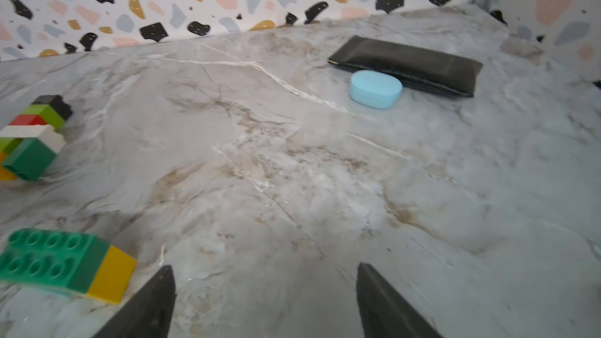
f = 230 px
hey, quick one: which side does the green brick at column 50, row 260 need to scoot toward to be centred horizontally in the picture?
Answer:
right
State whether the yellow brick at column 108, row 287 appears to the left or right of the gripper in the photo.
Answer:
left
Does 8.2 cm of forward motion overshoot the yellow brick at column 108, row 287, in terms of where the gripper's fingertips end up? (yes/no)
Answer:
yes
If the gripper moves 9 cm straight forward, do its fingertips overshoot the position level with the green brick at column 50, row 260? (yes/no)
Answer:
yes
